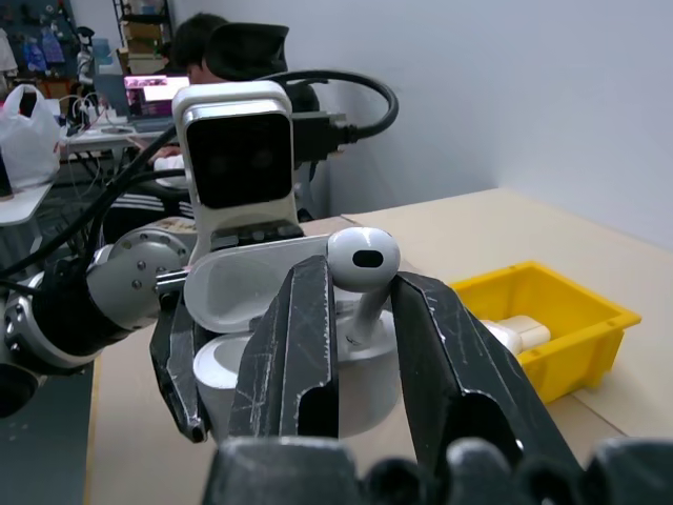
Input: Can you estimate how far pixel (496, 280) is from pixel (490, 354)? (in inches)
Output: Around 14.1 in.
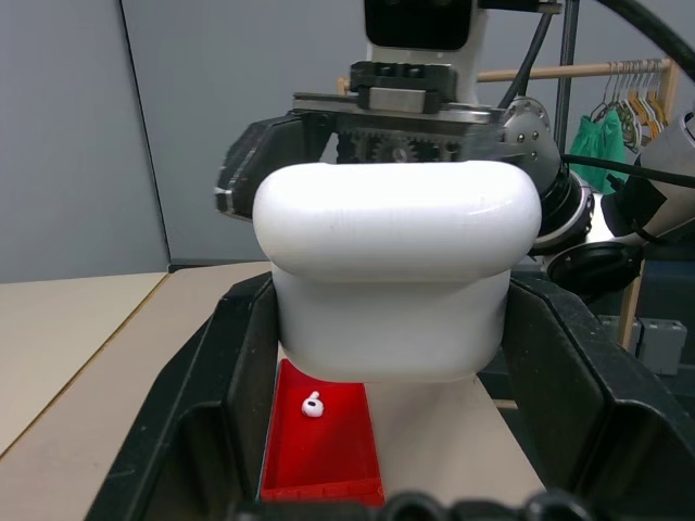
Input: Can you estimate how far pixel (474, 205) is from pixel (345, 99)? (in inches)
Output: Around 3.7 in.
